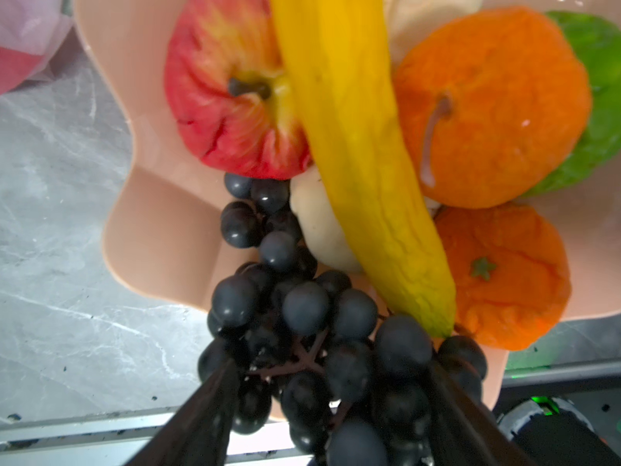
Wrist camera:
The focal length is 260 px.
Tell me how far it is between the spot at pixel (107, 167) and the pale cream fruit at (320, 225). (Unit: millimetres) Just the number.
155

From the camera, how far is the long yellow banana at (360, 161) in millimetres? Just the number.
68

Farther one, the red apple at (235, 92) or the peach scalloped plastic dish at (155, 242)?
peach scalloped plastic dish

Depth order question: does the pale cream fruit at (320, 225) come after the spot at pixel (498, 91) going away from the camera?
Yes.

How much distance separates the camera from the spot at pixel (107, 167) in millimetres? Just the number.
176

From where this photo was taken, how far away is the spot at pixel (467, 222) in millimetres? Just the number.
112

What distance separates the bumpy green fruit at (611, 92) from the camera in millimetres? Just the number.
71

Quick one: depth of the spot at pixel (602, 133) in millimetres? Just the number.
74

